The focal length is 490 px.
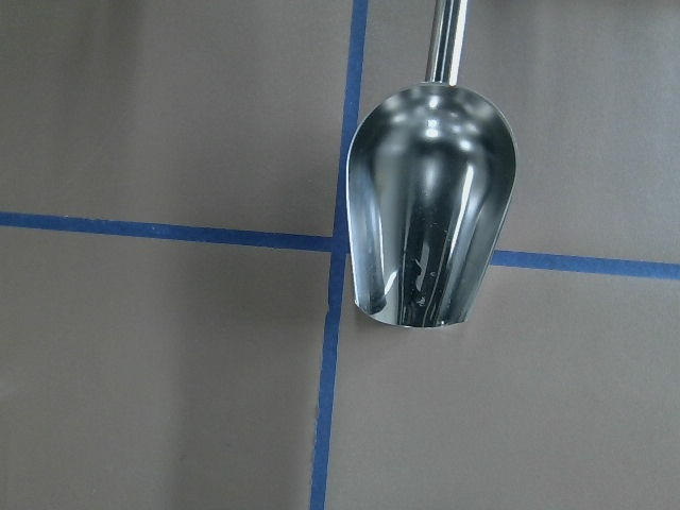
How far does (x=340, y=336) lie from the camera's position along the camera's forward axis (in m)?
0.326

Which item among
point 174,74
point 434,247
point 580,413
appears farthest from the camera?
point 174,74

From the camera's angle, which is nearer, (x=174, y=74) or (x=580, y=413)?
(x=580, y=413)

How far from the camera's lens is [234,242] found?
331 millimetres

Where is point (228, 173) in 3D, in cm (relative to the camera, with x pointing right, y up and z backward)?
(-7.6, 5.4, -33.2)

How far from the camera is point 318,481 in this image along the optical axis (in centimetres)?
32.5

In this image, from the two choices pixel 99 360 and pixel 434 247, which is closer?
pixel 434 247

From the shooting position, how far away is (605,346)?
31.5 cm

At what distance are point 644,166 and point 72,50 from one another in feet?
1.286

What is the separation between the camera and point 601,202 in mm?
317

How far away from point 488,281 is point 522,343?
46mm

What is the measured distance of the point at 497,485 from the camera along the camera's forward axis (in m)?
0.318

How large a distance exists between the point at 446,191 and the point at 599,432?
186 millimetres

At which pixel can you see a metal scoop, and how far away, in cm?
(430, 213), 29.1 cm

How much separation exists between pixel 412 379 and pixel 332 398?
0.055 metres

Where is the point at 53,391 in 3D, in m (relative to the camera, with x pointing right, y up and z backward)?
(-0.198, -0.095, -0.337)

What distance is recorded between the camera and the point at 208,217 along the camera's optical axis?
33.2 cm

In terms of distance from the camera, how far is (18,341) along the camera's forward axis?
1.112ft
